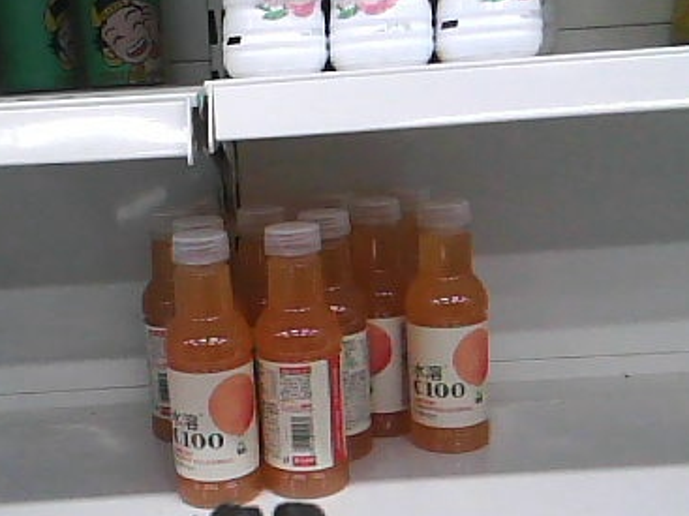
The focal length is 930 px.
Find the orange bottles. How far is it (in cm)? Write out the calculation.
Pixel: (303, 361)
Edge pixels: (259, 363), (338, 358)
Size in the image = sqrt((338 - 259)**2 + (363 - 358)**2) = 79 px
Actual size ~ 5.5 cm
Depth = focal length * actual size / size in the image = 930 * 5.5 / 79 = 64.7 cm
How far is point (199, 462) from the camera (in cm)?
66.3
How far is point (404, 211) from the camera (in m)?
0.770
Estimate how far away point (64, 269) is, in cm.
86.3
